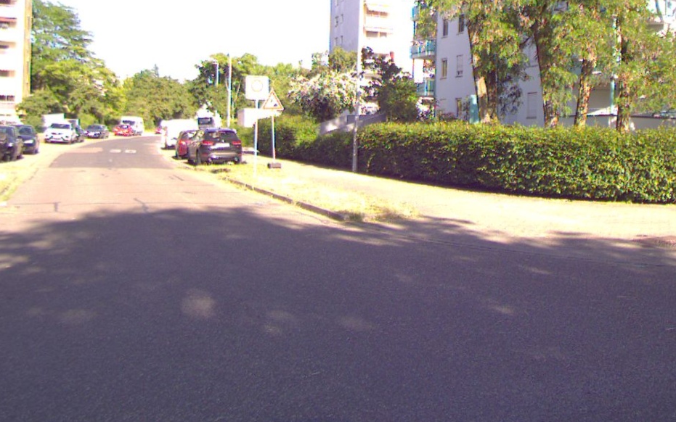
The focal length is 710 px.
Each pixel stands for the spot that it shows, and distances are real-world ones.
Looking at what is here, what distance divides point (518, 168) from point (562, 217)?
4.02 meters

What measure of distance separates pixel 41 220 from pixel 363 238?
5433 mm

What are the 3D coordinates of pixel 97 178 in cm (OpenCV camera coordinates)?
(-657, -91, 2030)

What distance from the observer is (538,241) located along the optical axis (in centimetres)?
1076

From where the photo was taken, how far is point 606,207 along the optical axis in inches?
550

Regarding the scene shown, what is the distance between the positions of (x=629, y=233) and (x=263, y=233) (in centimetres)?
566

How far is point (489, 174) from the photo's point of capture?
1744cm

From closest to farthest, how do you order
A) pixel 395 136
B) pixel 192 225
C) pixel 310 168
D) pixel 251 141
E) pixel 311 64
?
pixel 192 225, pixel 395 136, pixel 310 168, pixel 251 141, pixel 311 64

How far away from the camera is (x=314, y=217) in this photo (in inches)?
514

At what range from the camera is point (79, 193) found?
1626cm

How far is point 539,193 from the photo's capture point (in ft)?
52.3

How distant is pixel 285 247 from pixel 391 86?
34.6 meters

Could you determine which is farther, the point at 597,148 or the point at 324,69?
the point at 324,69

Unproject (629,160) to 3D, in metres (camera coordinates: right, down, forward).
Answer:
(6.33, -1.03, 15.00)

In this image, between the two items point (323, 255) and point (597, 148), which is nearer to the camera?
point (323, 255)

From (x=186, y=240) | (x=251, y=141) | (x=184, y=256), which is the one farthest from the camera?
(x=251, y=141)

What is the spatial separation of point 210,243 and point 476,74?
15055mm

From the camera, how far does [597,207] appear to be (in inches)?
552

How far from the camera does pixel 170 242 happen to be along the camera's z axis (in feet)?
32.0

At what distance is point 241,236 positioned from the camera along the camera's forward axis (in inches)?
409

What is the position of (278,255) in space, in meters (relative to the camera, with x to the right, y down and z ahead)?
(-0.71, 0.51, 8.93)

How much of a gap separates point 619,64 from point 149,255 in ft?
52.2

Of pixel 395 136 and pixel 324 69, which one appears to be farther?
pixel 324 69
